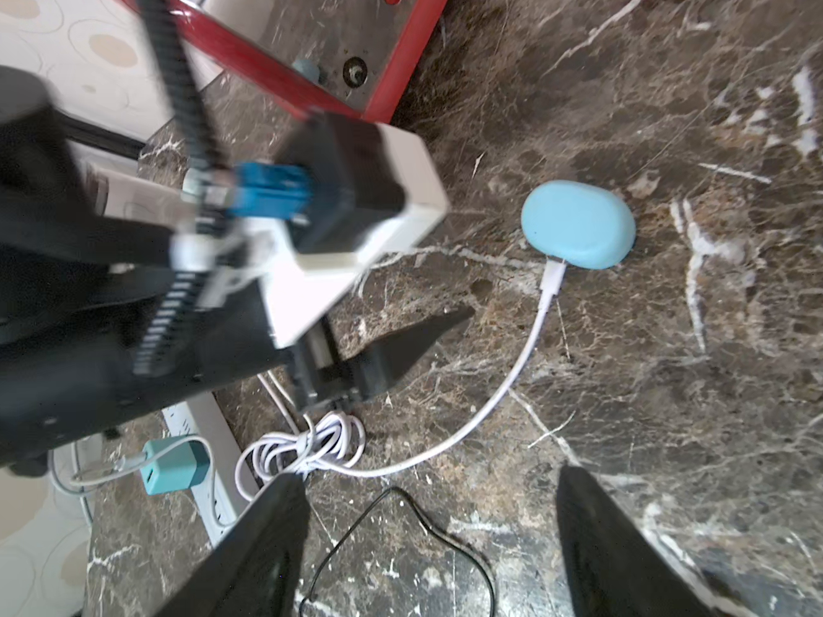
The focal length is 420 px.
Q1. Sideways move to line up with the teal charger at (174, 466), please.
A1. Maybe 22.8 cm to the left.

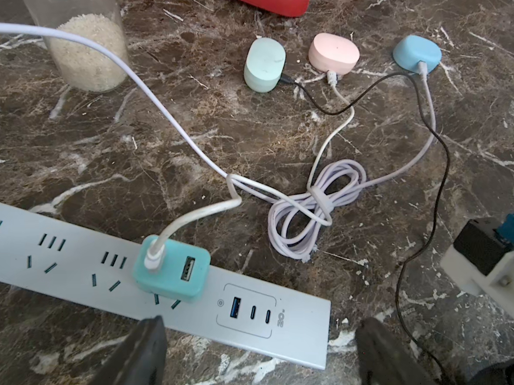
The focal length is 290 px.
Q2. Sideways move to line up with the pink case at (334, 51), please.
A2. Maybe 9.1 cm to the right.

